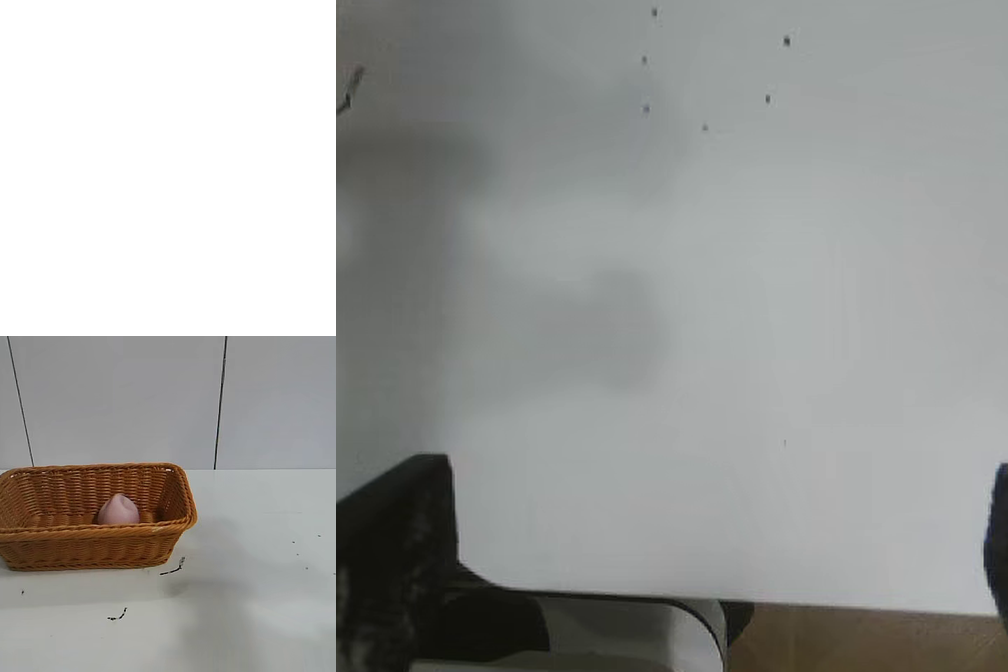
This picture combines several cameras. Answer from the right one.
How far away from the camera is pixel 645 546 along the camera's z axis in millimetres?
399

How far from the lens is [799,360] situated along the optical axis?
38.9cm

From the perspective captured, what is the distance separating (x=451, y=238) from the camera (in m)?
0.419

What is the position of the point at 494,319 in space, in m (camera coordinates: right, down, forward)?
(-0.097, -0.009, 0.412)

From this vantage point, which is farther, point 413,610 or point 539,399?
point 539,399

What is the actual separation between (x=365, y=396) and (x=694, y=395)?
181 mm

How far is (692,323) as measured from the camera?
1.306 ft

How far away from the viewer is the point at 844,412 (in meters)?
0.385

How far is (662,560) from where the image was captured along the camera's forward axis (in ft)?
1.306

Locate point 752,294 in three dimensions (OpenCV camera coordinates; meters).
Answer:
(0.043, -0.023, 0.395)

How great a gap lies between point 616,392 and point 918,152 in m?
0.209

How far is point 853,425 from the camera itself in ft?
1.263

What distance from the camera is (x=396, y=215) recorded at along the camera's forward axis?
0.425 m

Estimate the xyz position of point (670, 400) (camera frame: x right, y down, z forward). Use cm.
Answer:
(-0.1, 3.5, 39.6)

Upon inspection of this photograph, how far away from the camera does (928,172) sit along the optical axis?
388mm

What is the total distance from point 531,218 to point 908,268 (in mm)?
208

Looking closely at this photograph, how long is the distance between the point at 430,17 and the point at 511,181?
0.109 m

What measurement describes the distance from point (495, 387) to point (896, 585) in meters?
0.238

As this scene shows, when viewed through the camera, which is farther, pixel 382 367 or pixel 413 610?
pixel 382 367

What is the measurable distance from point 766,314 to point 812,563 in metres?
0.135
